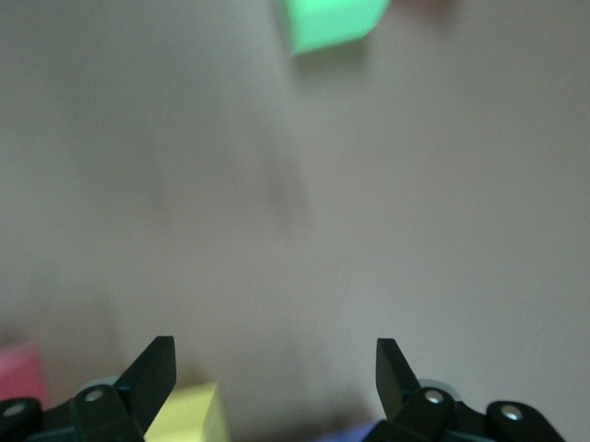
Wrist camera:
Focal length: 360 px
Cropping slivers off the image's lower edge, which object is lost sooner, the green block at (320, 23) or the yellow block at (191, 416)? the yellow block
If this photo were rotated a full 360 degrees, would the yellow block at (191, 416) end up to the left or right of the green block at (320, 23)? left
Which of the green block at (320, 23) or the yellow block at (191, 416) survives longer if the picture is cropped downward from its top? the yellow block
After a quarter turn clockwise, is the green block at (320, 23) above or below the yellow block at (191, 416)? below
